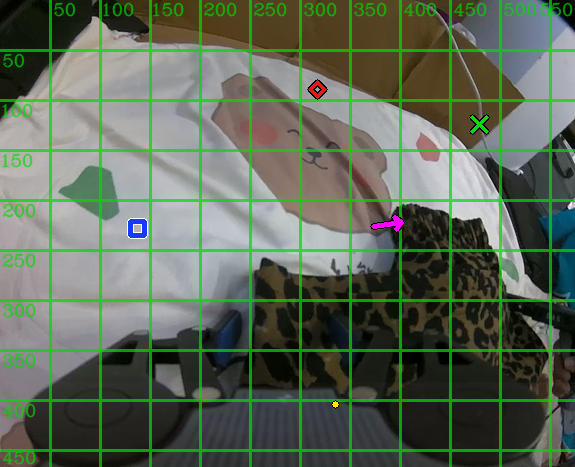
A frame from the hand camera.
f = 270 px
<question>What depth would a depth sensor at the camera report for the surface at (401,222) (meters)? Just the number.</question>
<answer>0.222</answer>
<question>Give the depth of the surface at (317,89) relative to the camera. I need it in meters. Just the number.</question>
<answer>0.321</answer>
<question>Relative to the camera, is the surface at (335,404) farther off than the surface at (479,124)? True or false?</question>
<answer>False.</answer>
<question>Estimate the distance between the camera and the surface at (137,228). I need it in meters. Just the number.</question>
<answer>0.162</answer>
